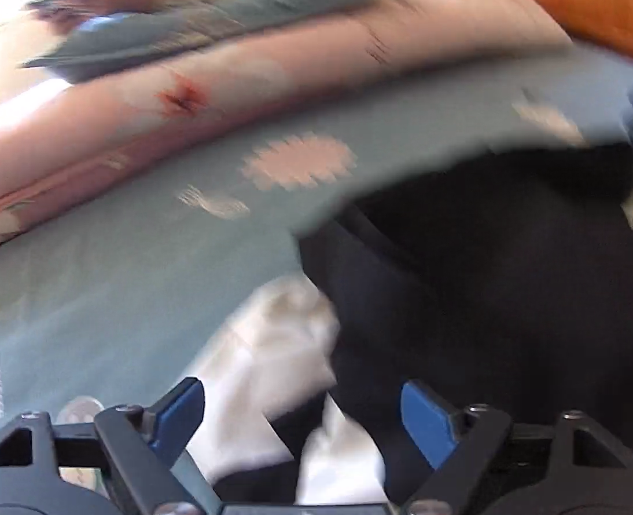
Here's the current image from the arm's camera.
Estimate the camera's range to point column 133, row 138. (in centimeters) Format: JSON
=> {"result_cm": 60.1}
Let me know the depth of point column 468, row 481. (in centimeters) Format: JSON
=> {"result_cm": 6.5}
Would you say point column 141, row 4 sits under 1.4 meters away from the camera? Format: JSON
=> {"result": true}
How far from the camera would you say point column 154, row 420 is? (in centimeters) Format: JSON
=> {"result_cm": 8.9}
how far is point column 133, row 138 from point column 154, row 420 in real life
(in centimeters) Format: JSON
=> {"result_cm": 60.6}
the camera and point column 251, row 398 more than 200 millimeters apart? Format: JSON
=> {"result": true}
